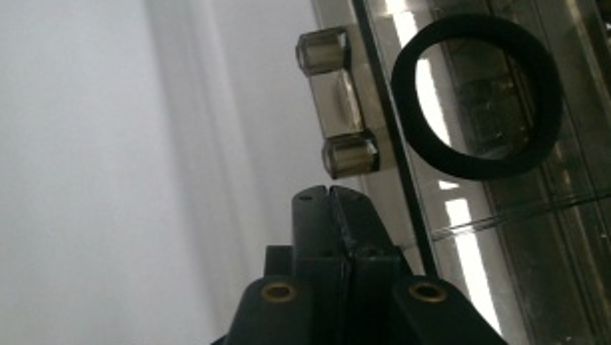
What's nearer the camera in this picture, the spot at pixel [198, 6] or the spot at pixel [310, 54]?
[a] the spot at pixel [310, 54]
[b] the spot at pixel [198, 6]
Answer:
a
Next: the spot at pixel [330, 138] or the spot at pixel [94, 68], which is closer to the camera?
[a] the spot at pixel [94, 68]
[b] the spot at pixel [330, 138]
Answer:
b
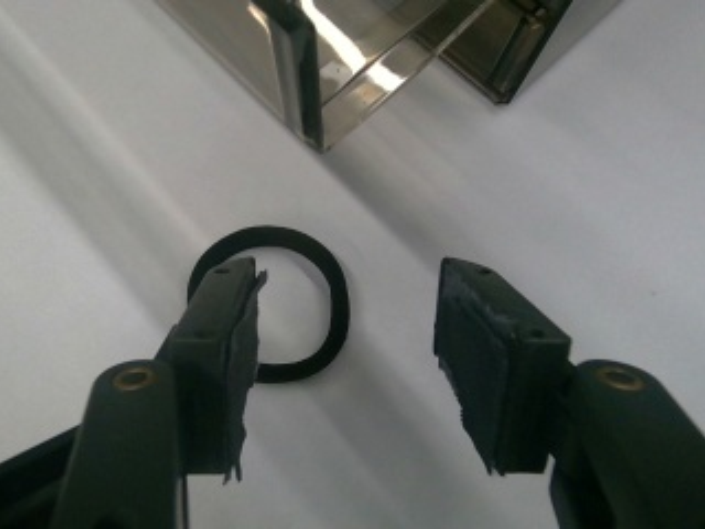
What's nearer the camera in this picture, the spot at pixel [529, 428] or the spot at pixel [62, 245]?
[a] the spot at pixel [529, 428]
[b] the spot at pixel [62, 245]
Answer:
a
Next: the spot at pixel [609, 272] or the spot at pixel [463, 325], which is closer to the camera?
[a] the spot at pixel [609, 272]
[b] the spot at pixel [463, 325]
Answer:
b
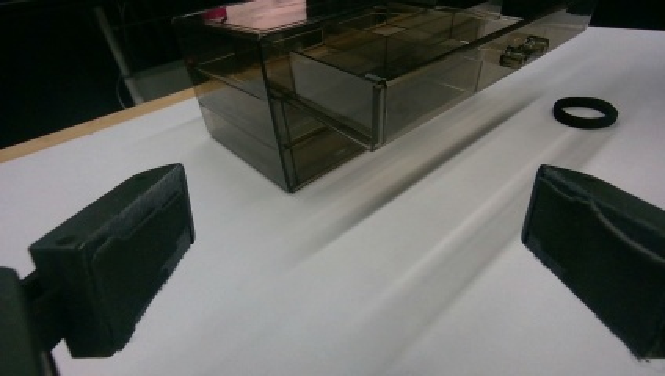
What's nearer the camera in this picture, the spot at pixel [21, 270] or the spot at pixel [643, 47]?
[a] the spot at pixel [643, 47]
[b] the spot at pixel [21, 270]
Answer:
b
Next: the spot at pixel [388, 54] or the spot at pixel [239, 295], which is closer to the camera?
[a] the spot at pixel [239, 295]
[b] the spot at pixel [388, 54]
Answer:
a
